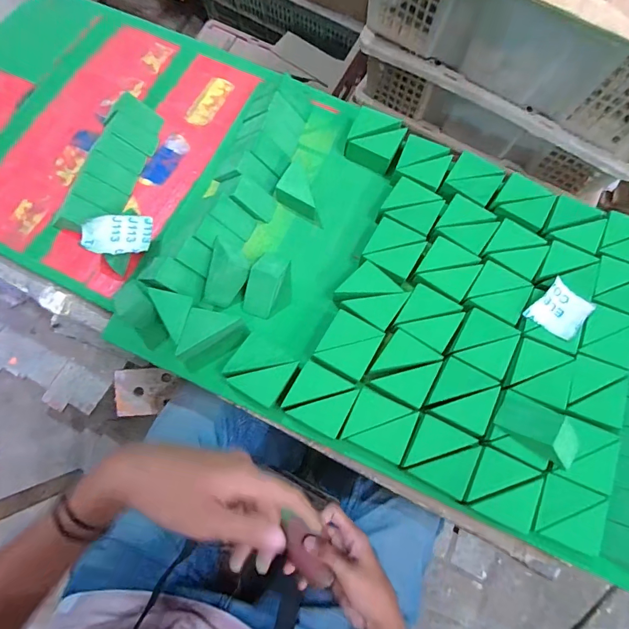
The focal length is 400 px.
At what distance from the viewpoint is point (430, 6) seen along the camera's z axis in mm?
549

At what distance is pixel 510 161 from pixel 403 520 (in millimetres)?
608

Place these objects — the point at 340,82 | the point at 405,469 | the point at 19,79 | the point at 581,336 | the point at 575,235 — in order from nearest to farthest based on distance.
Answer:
the point at 405,469
the point at 581,336
the point at 575,235
the point at 19,79
the point at 340,82

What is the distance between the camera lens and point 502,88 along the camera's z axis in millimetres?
607

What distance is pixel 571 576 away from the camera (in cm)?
95.3

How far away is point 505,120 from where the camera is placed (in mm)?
635

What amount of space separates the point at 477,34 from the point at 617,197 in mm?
581

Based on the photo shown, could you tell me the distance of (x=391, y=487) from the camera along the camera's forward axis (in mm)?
439

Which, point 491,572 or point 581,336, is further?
point 491,572

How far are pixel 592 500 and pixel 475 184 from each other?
361 mm

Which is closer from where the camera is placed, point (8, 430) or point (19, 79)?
point (19, 79)

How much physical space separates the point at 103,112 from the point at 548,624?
1.379 metres

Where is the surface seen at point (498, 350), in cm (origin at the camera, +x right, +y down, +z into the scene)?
(19.5, 3.8, 42.0)

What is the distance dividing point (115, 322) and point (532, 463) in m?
0.456

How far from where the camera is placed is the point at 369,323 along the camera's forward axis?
42.8 centimetres

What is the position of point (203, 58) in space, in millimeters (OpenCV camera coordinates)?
(-163, -374, 580)

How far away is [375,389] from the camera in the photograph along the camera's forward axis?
407 millimetres

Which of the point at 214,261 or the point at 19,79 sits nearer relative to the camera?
the point at 214,261

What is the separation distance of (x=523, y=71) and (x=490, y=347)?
42.3 centimetres

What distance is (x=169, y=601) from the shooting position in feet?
1.428

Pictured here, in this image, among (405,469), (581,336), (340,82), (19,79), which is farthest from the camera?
(340,82)

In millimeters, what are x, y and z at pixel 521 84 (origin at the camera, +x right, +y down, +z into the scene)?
(305, -340, 585)

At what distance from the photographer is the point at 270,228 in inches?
19.24
